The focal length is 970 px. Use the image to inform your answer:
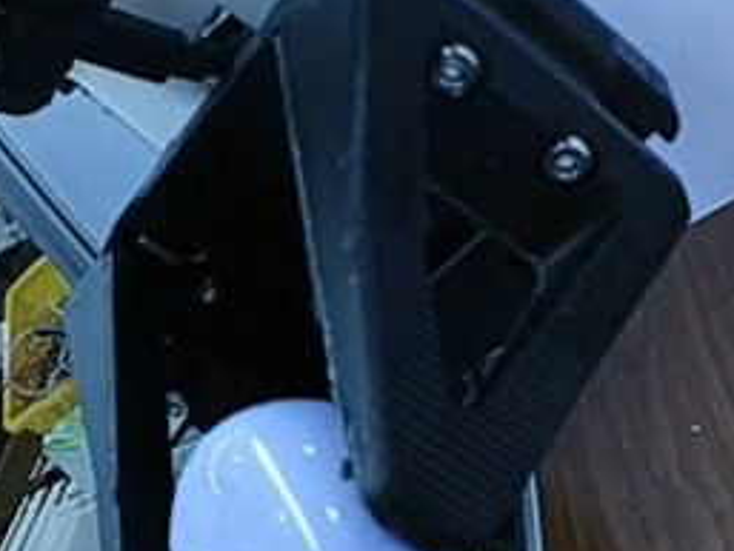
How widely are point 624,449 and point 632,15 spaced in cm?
31.2

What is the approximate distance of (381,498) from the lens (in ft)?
0.298

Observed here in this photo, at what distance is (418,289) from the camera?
0.346 feet

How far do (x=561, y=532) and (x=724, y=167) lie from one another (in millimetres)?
339

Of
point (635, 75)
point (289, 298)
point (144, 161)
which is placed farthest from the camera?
point (144, 161)

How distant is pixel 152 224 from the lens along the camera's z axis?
0.167 metres

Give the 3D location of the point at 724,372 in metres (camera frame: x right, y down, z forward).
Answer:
(0.214, 0.057, 0.552)

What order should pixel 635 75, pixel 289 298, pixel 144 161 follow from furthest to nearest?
pixel 144 161, pixel 289 298, pixel 635 75

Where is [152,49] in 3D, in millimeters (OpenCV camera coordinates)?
(-36, -39, 162)

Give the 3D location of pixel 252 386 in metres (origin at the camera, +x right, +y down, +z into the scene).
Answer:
(-0.021, 0.020, 0.174)

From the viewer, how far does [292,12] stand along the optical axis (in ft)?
0.431

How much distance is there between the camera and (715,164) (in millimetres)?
719

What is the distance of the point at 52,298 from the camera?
115.9 centimetres

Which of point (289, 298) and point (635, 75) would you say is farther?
point (289, 298)

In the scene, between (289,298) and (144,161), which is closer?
(289,298)

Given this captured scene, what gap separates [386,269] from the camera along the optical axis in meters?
0.104

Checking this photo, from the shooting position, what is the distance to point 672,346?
1.974 ft

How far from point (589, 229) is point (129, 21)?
0.276ft

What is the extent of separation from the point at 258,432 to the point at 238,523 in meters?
0.010

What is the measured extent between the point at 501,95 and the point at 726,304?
1.698 ft

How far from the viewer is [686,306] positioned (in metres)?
0.623

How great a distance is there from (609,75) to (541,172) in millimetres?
29

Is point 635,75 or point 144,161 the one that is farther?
point 144,161
